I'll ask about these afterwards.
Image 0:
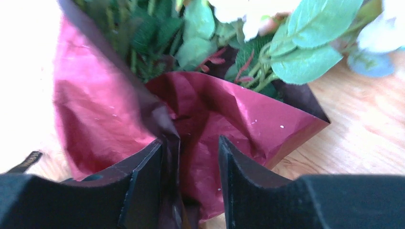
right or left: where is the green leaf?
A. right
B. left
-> A
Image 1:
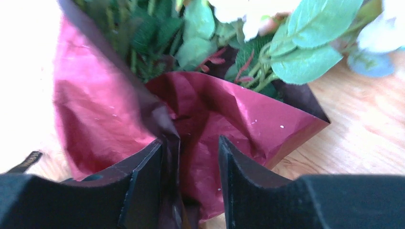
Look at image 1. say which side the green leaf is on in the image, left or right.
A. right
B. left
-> A
